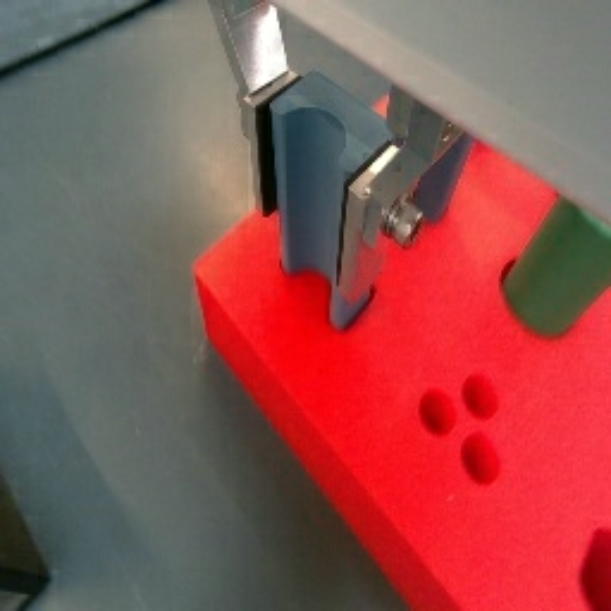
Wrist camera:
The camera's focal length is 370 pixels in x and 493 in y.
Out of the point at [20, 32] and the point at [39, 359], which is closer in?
The point at [39, 359].
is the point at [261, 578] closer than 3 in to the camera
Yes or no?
No.
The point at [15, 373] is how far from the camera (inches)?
Around 7.9 in.
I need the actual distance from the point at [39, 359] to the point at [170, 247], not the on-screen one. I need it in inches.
Around 3.5 in.
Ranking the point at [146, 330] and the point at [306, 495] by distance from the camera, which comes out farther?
The point at [146, 330].
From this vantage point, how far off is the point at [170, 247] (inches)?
Around 9.6 in.
